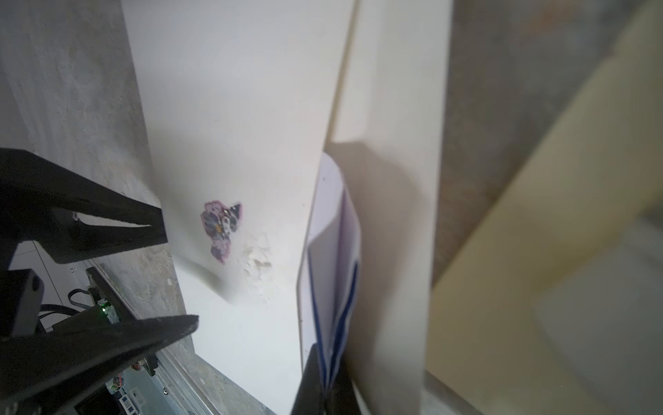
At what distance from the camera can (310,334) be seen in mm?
108

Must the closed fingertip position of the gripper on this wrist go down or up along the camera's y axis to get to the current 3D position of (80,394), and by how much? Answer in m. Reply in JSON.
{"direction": "down", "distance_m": 0.021}

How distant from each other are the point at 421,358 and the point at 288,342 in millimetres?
65

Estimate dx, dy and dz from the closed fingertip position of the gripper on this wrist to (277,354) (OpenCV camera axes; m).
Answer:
(-0.022, 0.017, 0.034)

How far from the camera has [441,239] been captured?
65 mm

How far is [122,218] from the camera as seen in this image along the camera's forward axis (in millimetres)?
121

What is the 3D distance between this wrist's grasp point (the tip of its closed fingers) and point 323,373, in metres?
0.02

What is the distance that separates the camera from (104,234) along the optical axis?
5.51 inches

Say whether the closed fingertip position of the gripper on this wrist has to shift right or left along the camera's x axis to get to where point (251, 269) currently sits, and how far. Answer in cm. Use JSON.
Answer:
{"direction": "left", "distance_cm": 3.3}

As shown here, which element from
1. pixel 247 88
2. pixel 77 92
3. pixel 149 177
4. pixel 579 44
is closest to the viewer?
pixel 579 44

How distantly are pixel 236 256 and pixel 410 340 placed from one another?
86mm

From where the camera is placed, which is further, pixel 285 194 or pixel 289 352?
pixel 289 352

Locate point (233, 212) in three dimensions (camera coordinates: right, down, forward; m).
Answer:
(-0.040, -0.005, 0.108)

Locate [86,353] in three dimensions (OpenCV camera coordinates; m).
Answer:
(-0.088, 0.045, 0.087)

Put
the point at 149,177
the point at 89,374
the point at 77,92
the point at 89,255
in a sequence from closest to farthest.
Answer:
the point at 89,374 → the point at 89,255 → the point at 149,177 → the point at 77,92

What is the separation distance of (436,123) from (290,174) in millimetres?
48

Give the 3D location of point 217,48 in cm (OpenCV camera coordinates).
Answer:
(-3.8, -6.1, 8.6)

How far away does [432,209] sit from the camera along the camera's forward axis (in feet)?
0.21

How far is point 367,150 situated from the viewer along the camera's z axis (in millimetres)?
68

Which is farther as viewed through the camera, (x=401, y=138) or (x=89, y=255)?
(x=89, y=255)

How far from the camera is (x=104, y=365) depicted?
0.11 meters

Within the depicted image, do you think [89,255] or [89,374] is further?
[89,255]

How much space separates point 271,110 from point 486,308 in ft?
0.29

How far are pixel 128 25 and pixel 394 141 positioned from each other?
14.8 cm

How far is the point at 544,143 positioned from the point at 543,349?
0.05 metres

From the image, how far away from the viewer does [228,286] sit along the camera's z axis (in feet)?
0.43

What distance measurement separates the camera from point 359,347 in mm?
96
